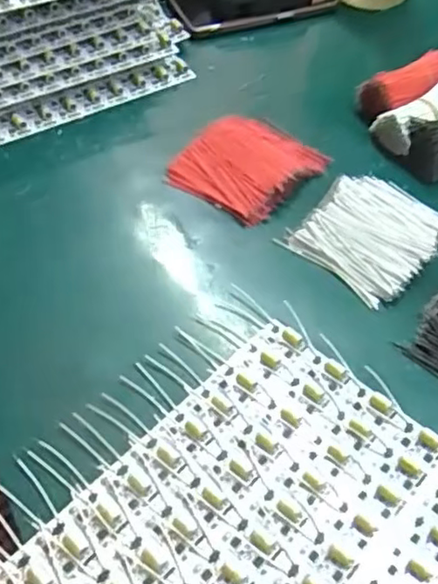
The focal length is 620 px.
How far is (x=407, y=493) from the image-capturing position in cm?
34.2

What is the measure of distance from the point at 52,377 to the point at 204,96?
315mm

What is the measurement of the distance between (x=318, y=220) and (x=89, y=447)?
0.228 meters

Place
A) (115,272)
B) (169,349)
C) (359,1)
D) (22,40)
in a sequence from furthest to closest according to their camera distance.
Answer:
1. (359,1)
2. (22,40)
3. (115,272)
4. (169,349)

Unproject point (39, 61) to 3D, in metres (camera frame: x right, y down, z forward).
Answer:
(-0.148, -0.189, 0.531)

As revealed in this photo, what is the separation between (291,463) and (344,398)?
5.6 centimetres

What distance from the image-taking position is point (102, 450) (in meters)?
0.353

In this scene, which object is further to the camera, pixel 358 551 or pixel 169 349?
pixel 169 349

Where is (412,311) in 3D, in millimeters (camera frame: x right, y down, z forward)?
(131, 13, 419)

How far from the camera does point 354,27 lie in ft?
2.101

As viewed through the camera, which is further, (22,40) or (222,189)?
(22,40)

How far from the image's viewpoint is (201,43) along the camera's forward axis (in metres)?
0.609

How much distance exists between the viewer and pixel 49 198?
48.7 cm

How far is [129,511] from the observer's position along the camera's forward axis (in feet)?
1.089

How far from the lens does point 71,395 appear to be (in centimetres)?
37.3

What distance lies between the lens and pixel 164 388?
1.247 ft

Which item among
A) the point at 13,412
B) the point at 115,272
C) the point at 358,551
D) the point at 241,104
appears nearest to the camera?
the point at 358,551

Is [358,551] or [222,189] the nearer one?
[358,551]

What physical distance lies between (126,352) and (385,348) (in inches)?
6.62

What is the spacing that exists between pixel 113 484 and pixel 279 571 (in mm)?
101

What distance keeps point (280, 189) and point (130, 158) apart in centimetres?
13.2

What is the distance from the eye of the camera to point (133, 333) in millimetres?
410

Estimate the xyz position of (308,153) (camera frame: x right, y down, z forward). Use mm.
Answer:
(71, -110, 502)
